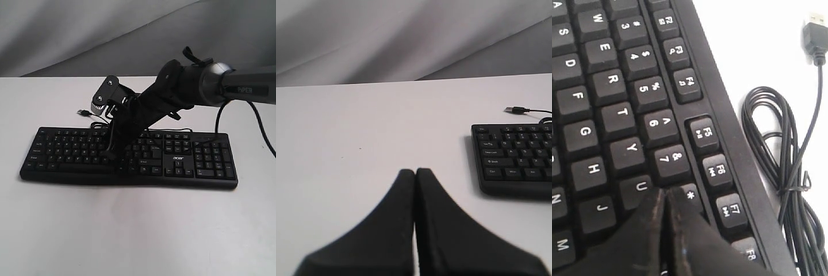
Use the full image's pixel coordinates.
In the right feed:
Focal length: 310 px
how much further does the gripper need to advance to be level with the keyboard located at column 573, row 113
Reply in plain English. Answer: 4.7 cm or so.
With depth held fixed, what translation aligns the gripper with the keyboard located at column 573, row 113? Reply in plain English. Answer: Shift it 4.4 cm left and 3.2 cm up.
